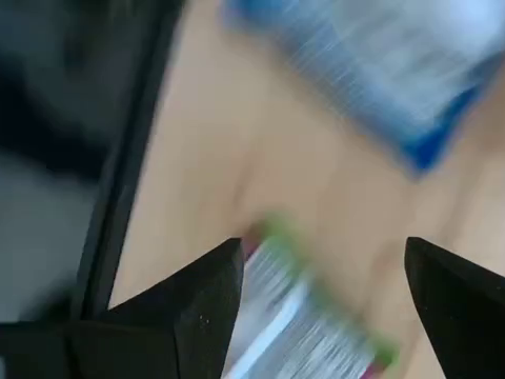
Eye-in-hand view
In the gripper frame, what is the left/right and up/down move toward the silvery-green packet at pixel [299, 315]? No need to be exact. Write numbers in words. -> One centimetre left, nine centimetres down
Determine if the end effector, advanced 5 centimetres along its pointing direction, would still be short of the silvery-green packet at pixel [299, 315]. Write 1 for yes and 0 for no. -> 1
